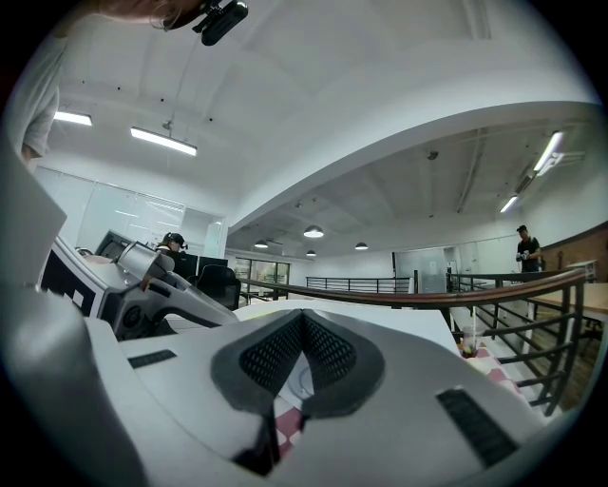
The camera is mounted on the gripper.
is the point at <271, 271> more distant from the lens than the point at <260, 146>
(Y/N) Y
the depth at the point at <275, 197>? ~1.93m
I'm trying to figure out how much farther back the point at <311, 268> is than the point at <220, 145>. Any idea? ~4.71m
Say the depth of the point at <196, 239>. ~2.79m
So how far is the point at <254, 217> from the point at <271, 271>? ~4.12m
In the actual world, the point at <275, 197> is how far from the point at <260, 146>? ~1.74m
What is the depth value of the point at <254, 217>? ~2.64m
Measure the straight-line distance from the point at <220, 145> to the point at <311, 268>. ~6.24m
